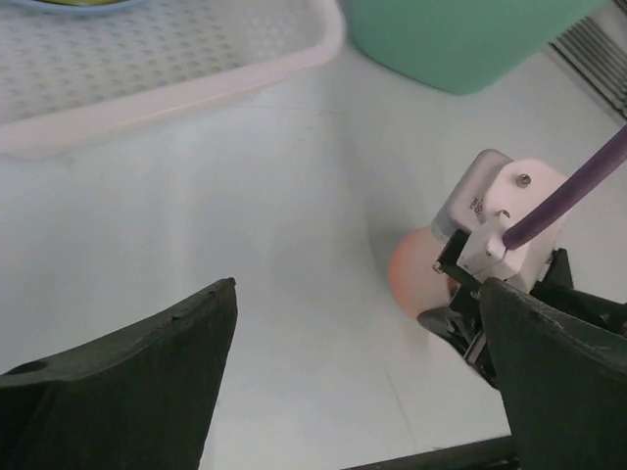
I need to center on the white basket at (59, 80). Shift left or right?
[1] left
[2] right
1
